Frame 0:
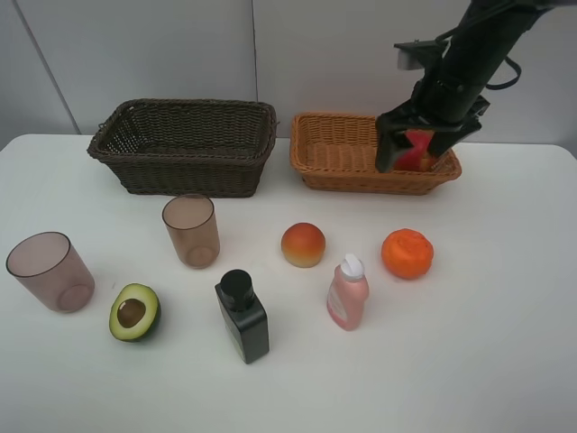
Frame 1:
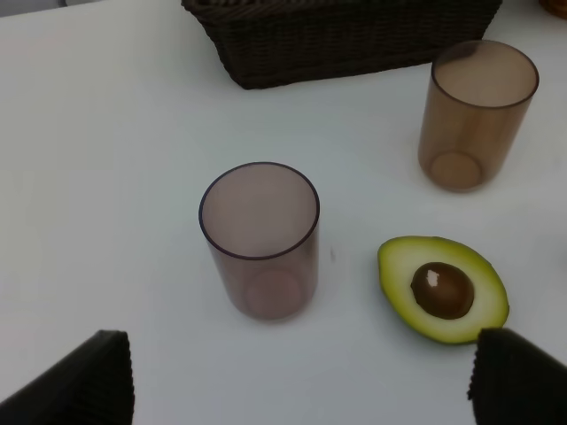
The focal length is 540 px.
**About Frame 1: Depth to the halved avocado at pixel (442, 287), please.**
~341 millimeters

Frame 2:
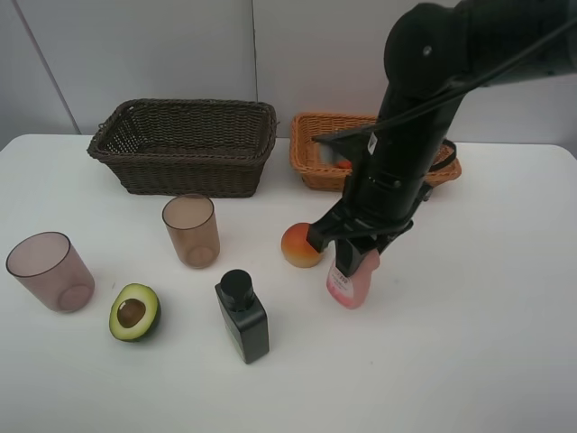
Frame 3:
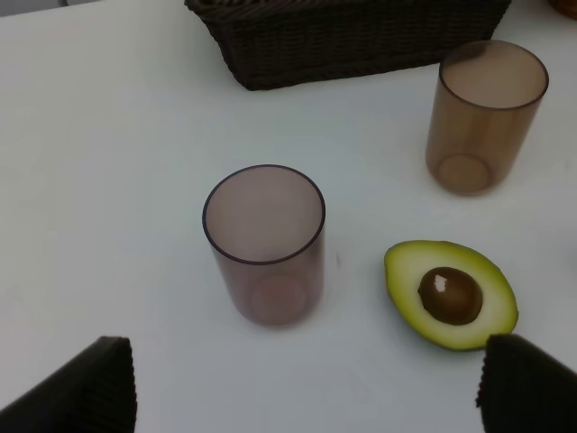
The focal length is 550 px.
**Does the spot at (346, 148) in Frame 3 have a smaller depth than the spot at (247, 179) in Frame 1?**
No

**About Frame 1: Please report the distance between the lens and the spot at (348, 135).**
~482 millimeters

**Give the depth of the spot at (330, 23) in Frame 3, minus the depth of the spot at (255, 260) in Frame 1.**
160 millimeters

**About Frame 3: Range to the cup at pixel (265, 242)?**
~395 millimeters

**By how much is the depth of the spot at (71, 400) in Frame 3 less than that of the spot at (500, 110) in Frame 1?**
262 millimeters

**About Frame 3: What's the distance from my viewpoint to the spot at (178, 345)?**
~380 millimeters

